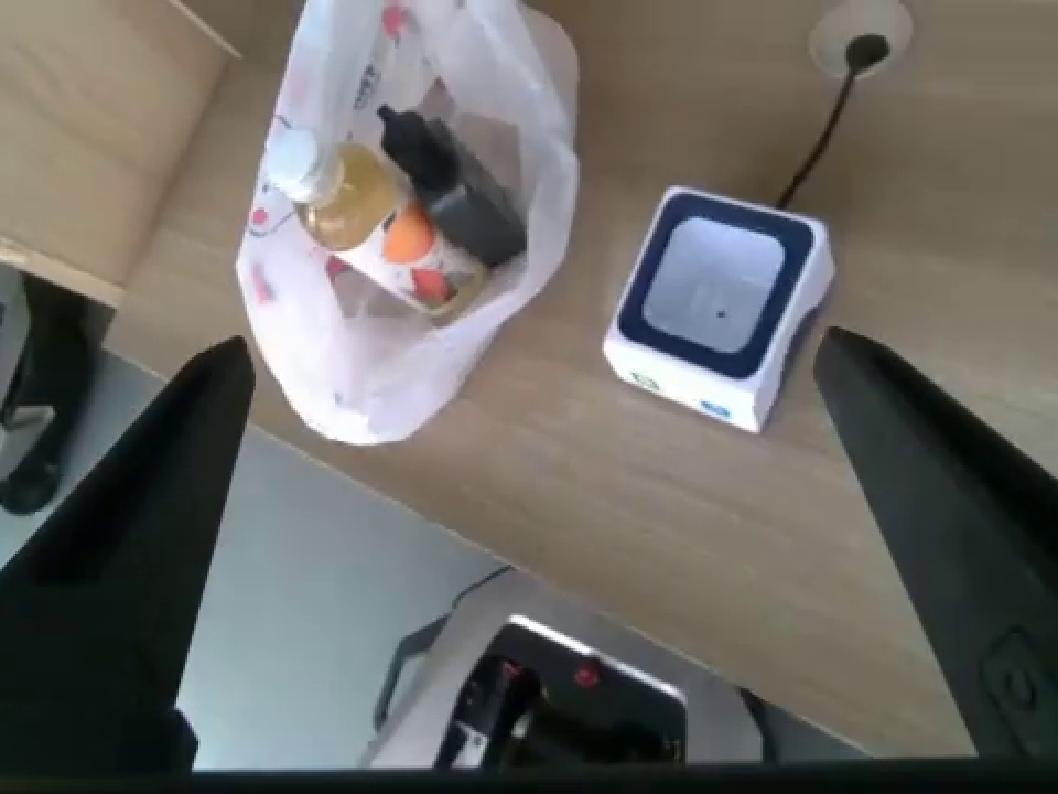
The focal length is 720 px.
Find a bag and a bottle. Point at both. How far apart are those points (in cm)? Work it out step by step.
Bag: pixel (468, 62), depth ≈ 54.0 cm
Bottle: pixel (360, 217), depth ≈ 42.6 cm
Offset across the image ≈ 15.9 cm
Depth offset = 54.0 - 42.6 = 11.4 cm
Distance = √(offset across the image² + depth offset²) = √(15.9² + 11.4²) = 19.6 cm
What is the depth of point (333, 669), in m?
1.37
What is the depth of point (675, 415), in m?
0.44
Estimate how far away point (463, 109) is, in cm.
57.1
